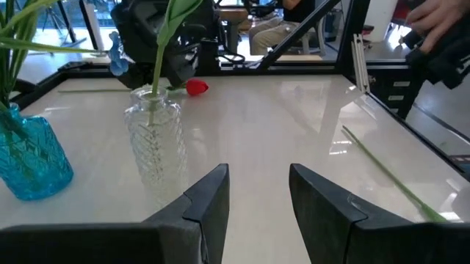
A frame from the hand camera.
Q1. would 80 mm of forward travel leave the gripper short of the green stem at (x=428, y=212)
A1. Yes

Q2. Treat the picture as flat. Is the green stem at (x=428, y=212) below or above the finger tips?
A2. In the picture, the green stem at (x=428, y=212) is below the finger tips.

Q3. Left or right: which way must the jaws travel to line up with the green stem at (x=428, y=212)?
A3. Going by the photo, right.

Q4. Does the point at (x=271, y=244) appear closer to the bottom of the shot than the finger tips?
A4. Yes.

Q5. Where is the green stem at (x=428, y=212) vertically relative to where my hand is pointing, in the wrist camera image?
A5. Target offset 126 mm down.

